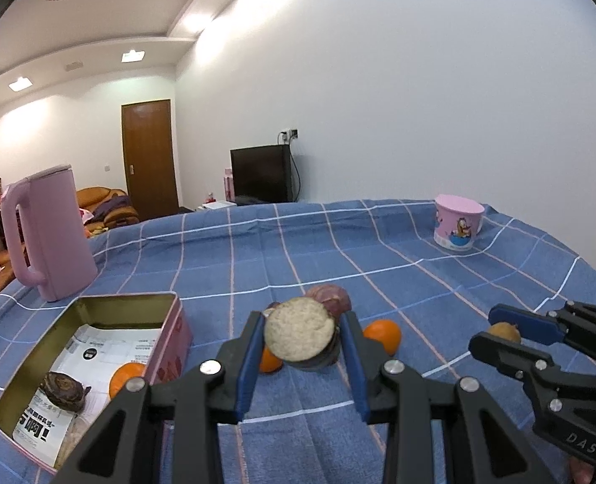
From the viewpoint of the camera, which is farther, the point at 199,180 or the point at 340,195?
the point at 199,180

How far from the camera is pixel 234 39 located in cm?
195.8

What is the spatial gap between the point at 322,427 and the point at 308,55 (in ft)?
6.17

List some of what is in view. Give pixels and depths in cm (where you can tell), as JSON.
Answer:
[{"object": "halved purple fruit", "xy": [299, 333], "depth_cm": 10.7}, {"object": "brown bulb", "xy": [64, 388]}, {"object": "pink kettle", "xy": [45, 235]}, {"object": "pink cartoon mug", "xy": [456, 227], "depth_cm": 40.0}, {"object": "open tin box", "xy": [37, 366]}]

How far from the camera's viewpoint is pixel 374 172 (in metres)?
1.32

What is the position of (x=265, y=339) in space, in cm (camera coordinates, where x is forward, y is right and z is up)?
(11.1, -1.5, -4.4)

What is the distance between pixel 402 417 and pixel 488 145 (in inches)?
45.75

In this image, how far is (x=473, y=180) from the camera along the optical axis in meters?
0.90

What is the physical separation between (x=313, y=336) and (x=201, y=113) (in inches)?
136.60

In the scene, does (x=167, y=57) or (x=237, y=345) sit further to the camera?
(x=167, y=57)

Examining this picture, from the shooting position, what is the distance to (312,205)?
48.9 cm

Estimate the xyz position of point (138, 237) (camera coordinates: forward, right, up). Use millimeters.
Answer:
(427, -307, 12)

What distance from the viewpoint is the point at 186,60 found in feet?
9.73

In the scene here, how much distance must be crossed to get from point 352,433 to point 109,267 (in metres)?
0.48

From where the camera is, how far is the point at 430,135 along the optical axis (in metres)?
1.00

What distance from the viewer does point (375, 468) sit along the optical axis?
0.10 meters

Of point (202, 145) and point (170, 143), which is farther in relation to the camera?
point (170, 143)

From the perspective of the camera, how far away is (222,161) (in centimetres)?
267.6
